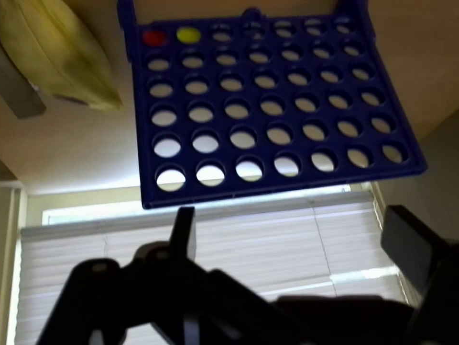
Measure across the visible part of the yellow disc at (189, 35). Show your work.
Real size ≈ 2.5 cm
Edges: (176, 35), (201, 35)
Size in the image = 201 - 176 = 25 px
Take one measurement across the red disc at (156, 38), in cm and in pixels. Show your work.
Real size ≈ 2.4 cm
Edges: (142, 38), (166, 38)
Size in the image = 166 - 142 = 24 px
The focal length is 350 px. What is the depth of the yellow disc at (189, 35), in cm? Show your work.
Depth = focal length · real size / size in the image = 350 · 2.5 / 25 = 35.0 cm
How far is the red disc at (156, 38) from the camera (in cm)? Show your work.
Depth = focal length · real size / size in the image = 350 · 2.4 / 24 = 35.0 cm
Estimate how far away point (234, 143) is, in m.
0.33
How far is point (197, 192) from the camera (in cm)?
29.1
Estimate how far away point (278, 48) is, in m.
0.37
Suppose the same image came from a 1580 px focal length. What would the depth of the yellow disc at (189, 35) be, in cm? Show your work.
Depth = focal length · real size / size in the image = 1580 · 2.5 / 25 = 158.0 cm
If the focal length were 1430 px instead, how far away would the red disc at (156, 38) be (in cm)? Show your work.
Depth = focal length · real size / size in the image = 1430 · 2.4 / 24 = 143.0 cm
